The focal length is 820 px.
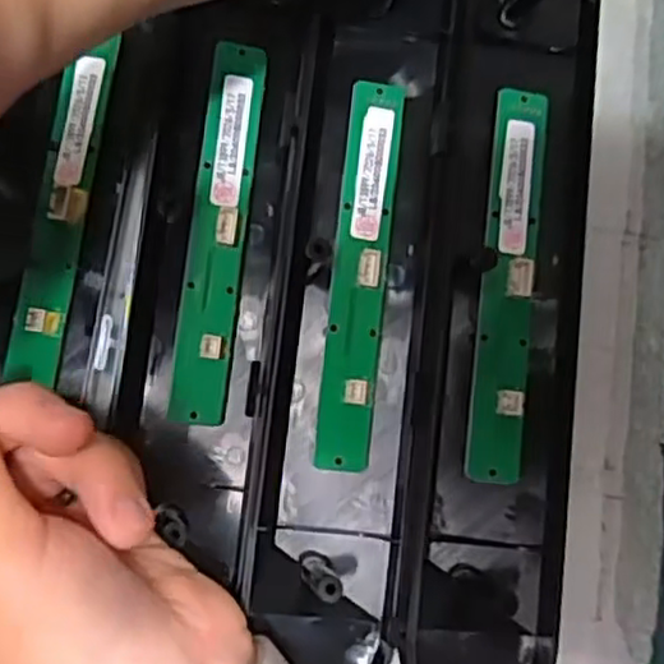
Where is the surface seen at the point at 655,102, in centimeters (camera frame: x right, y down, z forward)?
(12.1, -8.6, 30.5)

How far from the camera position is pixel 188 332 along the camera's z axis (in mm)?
287

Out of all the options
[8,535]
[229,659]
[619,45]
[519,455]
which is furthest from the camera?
[619,45]

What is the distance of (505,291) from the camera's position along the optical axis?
11.15 inches

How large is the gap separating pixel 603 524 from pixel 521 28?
18.3cm

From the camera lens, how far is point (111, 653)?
7.42 inches

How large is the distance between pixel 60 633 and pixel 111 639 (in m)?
0.011

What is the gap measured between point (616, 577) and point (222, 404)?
14.8cm

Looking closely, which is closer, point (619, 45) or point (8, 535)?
point (8, 535)

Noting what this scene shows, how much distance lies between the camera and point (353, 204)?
29.1 cm

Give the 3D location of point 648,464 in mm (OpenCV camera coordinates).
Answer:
(111, 46, 291)

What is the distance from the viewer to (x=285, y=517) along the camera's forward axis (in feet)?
0.946

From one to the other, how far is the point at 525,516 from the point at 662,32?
0.189m

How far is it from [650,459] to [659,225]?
3.36 inches

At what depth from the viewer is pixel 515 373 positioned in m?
0.282

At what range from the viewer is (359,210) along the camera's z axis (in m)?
0.291

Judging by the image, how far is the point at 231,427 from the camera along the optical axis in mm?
295

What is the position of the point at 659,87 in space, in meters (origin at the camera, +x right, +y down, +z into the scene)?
(0.123, -0.092, 0.306)

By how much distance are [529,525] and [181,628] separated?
12.6 cm

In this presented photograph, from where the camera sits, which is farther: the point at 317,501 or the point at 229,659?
the point at 317,501

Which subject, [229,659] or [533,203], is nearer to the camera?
[229,659]

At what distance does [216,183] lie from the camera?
11.59 inches

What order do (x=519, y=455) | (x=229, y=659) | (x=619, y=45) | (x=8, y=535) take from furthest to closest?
1. (x=619, y=45)
2. (x=519, y=455)
3. (x=229, y=659)
4. (x=8, y=535)
